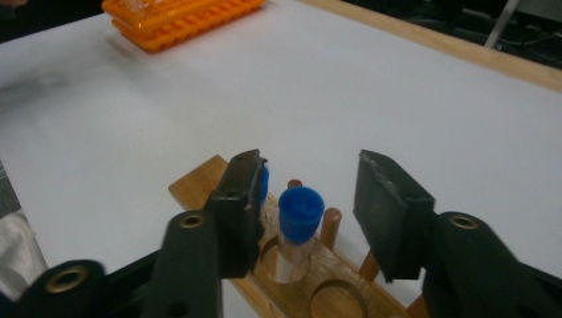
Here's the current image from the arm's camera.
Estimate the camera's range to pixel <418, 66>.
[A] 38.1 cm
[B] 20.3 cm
A

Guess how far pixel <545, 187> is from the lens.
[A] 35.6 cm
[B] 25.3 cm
B

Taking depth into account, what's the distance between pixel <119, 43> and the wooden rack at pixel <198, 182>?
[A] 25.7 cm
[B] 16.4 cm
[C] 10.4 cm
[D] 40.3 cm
D

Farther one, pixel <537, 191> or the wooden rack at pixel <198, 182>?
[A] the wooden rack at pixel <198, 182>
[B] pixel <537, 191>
B

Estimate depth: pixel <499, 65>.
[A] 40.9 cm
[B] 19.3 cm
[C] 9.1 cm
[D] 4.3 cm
A

